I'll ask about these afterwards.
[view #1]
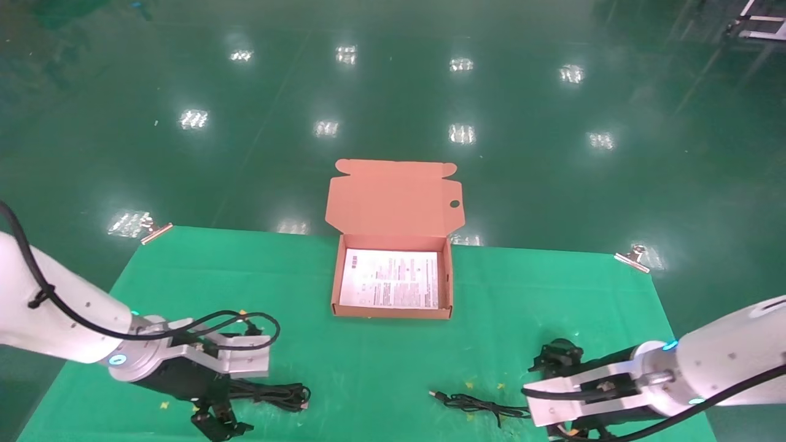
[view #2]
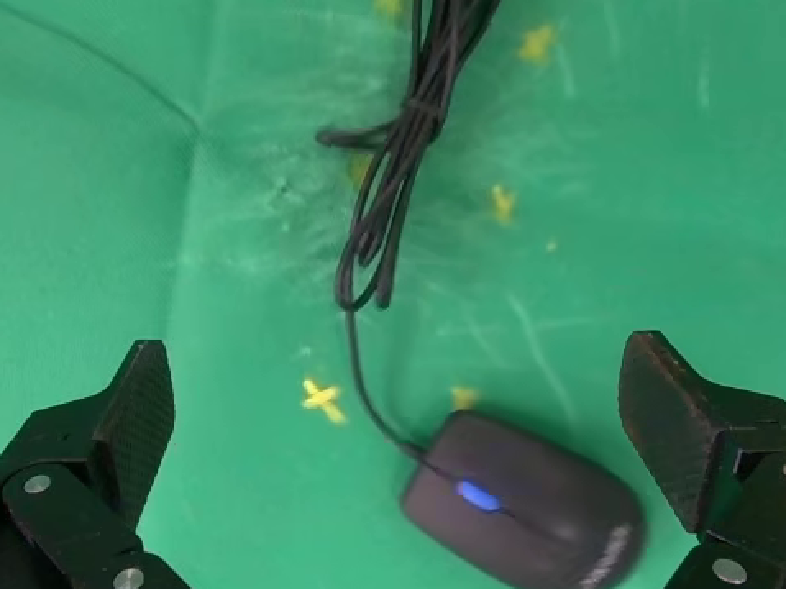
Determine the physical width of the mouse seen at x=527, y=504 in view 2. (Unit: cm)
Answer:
About 6.2 cm across.
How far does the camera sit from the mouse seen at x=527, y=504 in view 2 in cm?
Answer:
The depth is 29.1 cm.
